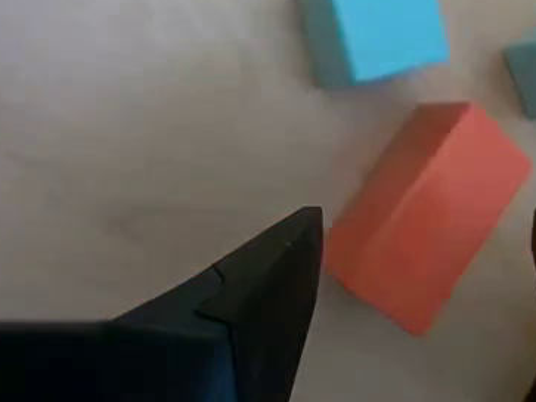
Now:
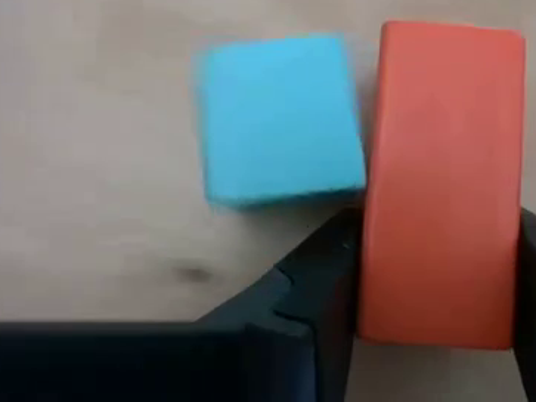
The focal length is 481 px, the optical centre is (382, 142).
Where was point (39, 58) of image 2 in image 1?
out of view
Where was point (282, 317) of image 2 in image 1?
on the gripper
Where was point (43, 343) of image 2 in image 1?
on the gripper
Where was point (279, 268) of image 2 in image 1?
on the gripper
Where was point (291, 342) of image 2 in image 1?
on the gripper
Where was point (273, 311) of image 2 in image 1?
on the gripper
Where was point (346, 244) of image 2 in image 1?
on the gripper
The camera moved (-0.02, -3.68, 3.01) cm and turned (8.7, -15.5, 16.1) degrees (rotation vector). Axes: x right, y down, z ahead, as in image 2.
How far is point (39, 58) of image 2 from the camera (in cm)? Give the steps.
Match in image 1: out of view, so can't triangulate
Depth by eye: about 11.2 cm
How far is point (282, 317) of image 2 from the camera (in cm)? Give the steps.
Match in image 1: it moves with the camera, so can't triangulate
Depth by eye: about 6.0 cm
